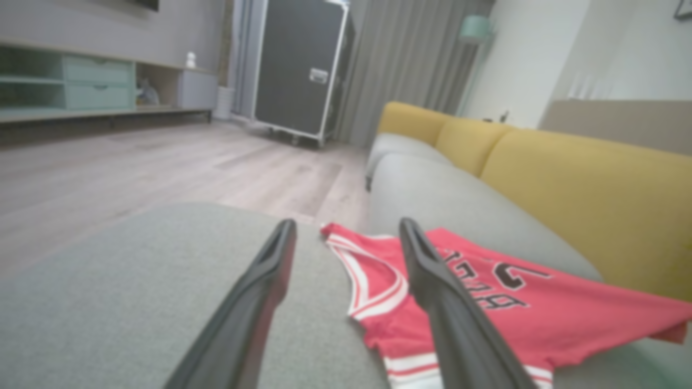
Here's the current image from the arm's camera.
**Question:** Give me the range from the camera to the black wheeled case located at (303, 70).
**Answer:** 2.34 m or so.

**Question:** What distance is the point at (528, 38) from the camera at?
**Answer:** 2.03 m, roughly.

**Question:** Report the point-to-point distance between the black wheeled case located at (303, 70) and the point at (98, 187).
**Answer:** Around 1.84 m, point to point.

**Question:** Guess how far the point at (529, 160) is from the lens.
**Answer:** Roughly 1.17 m.

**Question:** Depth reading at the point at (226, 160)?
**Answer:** Estimated at 1.74 m.

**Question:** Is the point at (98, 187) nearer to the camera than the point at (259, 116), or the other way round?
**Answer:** I'd say the point at (98, 187).

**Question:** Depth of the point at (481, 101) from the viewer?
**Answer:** Roughly 2.60 m from the viewpoint.

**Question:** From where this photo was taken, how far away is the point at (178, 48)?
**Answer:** I'd estimate 2.36 m.

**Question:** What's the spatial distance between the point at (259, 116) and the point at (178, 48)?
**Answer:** About 0.95 m apart.

